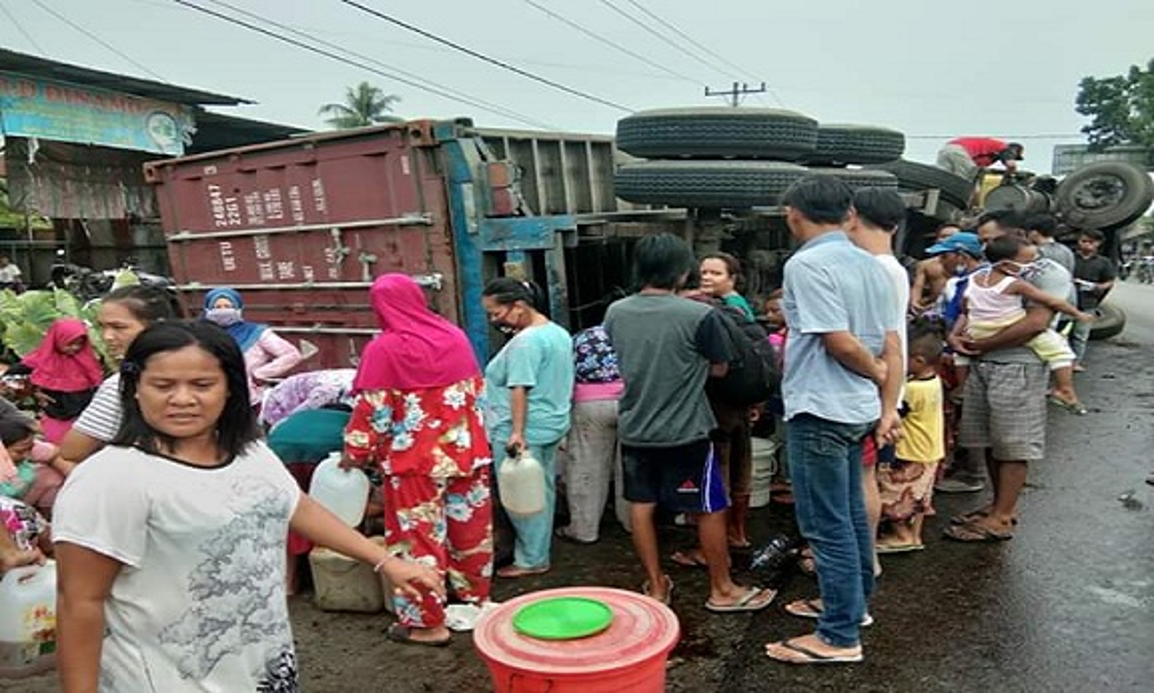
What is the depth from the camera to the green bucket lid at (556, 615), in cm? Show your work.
Edge pixels: (512, 622), (614, 615)
Actual span across the line of sight: about 23.9 cm
Span in pixels = sqrt((614 - 512)^2 + (622 - 615)^2) = 102 px
Focal length: about 860 px
Depth = focal length * actual span / span in pixels = 860 * 23.9 / 102 = 201.5 cm
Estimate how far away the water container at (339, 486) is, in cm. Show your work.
Edge pixels: (314, 469), (366, 510)
Actual span across the line of sight: about 28.6 cm
Span in pixels = sqrt((366 - 314)^2 + (510 - 469)^2) = 66 px
Depth = focal length * actual span / span in pixels = 860 * 28.6 / 66 = 372.7 cm
